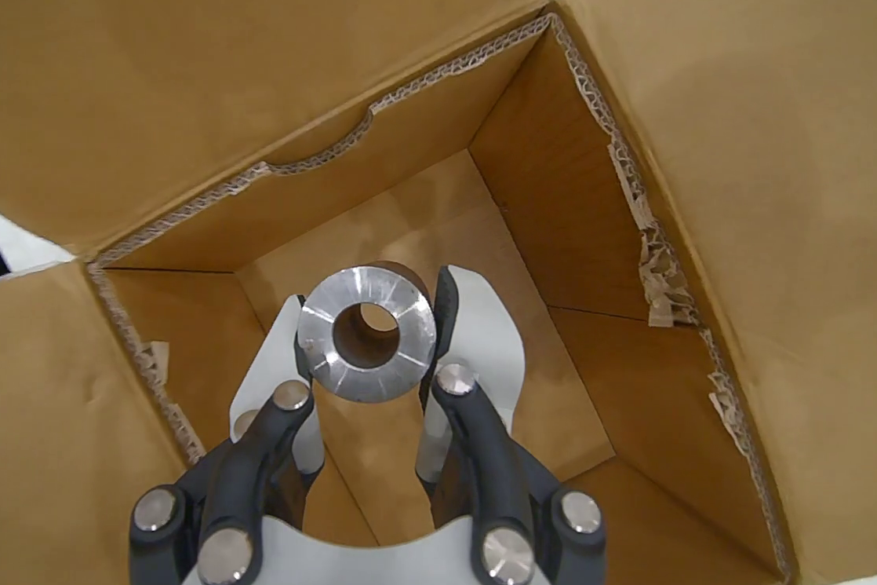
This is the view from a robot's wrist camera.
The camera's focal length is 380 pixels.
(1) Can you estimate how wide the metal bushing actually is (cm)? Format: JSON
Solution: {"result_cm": 3.6}
